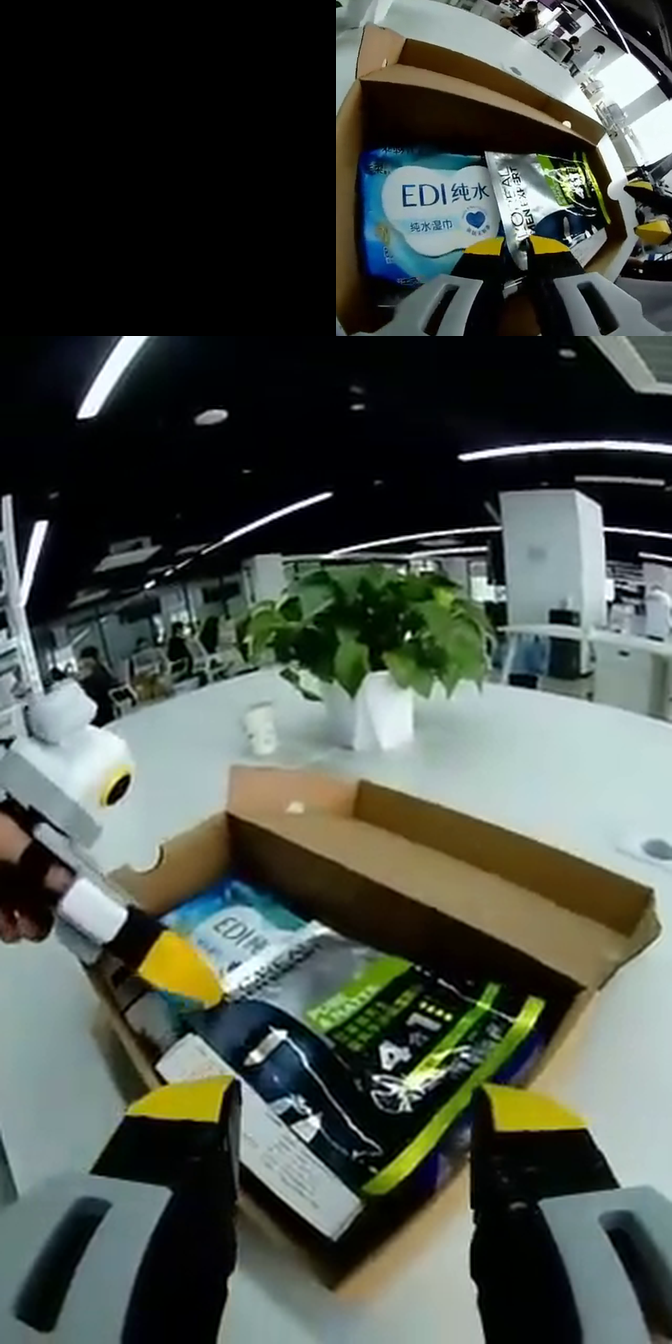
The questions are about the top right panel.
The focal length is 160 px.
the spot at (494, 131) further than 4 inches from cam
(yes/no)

yes

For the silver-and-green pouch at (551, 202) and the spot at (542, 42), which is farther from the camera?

the spot at (542, 42)

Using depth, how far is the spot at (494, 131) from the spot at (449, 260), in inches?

approx. 4.4 inches

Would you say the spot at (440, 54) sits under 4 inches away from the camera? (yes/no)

no

